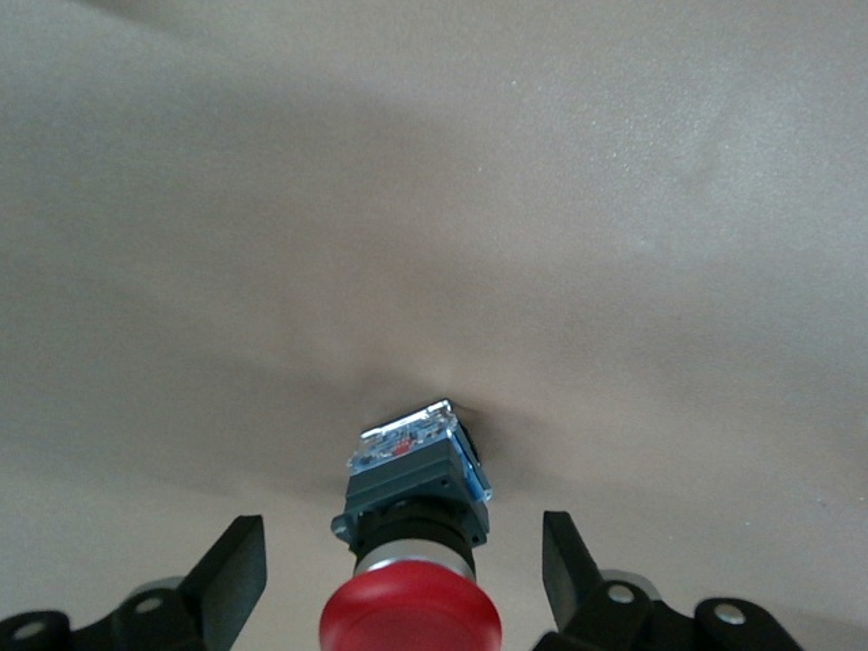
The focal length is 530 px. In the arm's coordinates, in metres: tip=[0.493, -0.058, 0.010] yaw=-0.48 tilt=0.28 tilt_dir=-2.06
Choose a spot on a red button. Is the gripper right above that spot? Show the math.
Red button: at (411, 619)
Going straight down, the gripper lands at: (408, 483)
Gap right in the image ≈ 0.006 m
Gap up in the image ≈ 0.026 m, after correcting for the viewing angle (in raw pixels, the point is below the landing spot)
Image right, in the arm's axes = (cos(yaw), sin(yaw)) = (cos(-0.48), sin(-0.48)) = (0.887, -0.462)
Image up, in the arm's axes = (-sin(yaw), cos(yaw)) = (0.462, 0.887)
Move = gap right × image right + gap up × image up = 0.006 × (0.887, -0.462) + 0.026 × (0.462, 0.887) = (0.017, 0.020) m
Goal = tip + move = (0.493, -0.058) + (0.017, 0.020) = (0.510, -0.038) m
Length of the move = √(0.017² + 0.020²) = 0.026 m
Lined up (within 0.02 m)? 0.026 ≥ 0.02, so no
